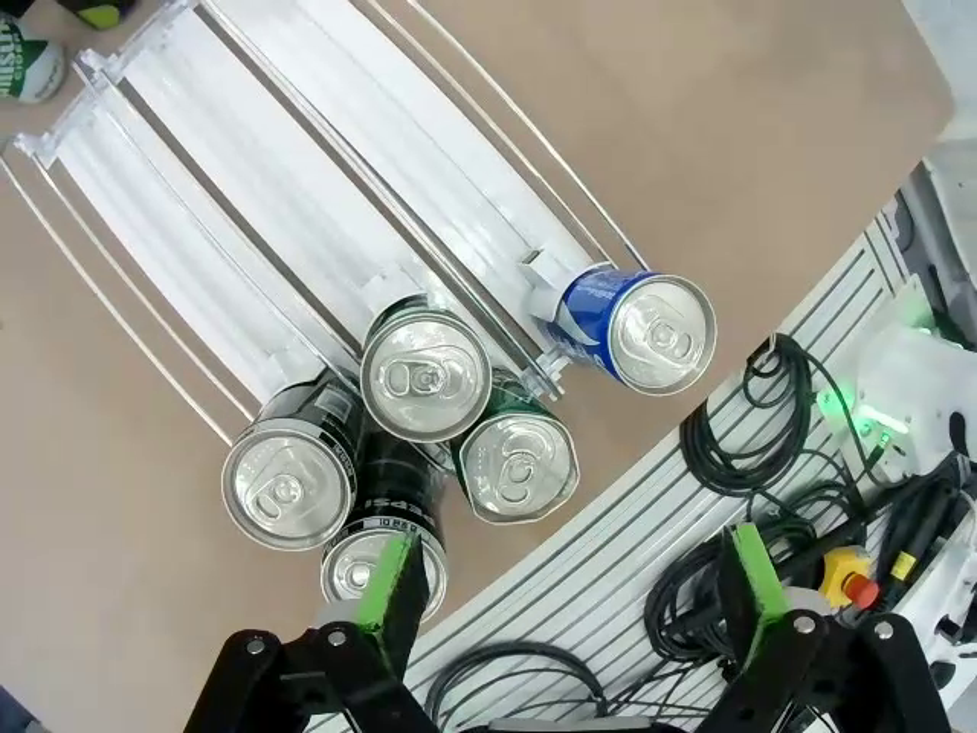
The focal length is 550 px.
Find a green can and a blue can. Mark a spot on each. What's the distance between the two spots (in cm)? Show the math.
Green can: pixel (516, 466), depth ≈ 22.4 cm
Blue can: pixel (643, 327), depth ≈ 22.2 cm
Difference across the image ≈ 7.7 cm
Depth difference = 22.4 - 22.2 = 0.2 cm
Total distance = sqrt(difference across the image^2 + depth difference^2) = sqrt(7.7^2 + 0.2^2) = 7.7 cm
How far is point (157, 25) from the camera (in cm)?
27.1
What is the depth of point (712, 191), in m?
0.361
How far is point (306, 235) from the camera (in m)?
0.320
